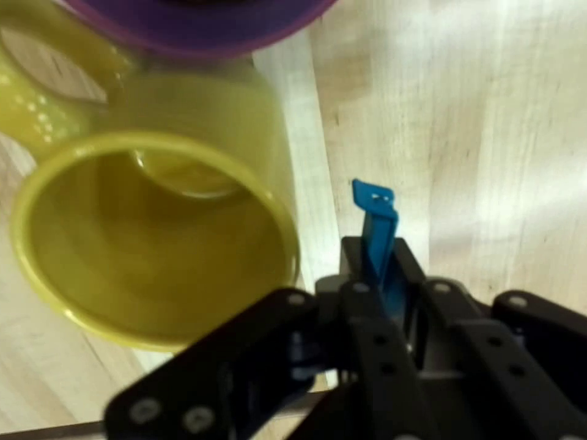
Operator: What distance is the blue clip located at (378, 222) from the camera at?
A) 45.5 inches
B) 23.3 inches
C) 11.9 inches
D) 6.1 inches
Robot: D
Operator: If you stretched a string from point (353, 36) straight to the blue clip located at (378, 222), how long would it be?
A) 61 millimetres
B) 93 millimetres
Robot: B
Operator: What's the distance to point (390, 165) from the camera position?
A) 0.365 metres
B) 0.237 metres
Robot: B
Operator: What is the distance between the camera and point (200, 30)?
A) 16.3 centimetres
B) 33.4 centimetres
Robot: A
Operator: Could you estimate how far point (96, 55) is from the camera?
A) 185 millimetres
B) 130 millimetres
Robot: A
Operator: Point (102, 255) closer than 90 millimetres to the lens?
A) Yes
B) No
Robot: B
